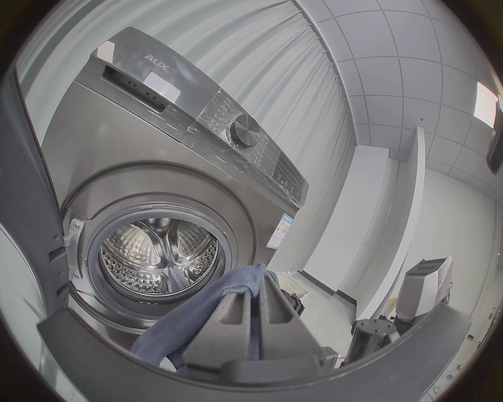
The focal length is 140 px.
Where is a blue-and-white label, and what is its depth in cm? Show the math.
Position in the image: (283, 225)
Edges: (271, 248), (289, 216)
Span in the image = √((289 - 271)² + (248 - 216)²) = 37 px
Real span ≈ 11.2 cm
Distance from the camera = focal length × real span / span in the image = 140 × 11.2 / 37 = 42.4 cm
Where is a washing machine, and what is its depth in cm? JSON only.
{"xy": [173, 190], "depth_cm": 20.8}
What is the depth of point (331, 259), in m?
1.99
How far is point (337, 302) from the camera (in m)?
1.52
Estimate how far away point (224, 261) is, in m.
0.31
